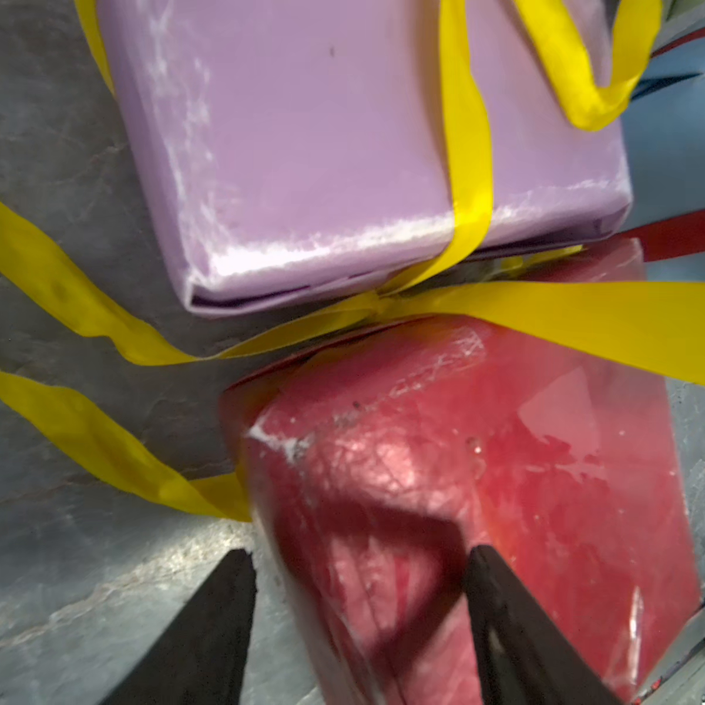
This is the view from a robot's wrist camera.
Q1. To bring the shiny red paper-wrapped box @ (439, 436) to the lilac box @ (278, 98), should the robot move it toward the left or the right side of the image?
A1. left

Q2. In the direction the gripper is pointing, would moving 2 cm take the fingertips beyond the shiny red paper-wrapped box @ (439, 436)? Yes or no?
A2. Yes.

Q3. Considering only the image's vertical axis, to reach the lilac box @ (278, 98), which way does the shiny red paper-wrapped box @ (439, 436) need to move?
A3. up

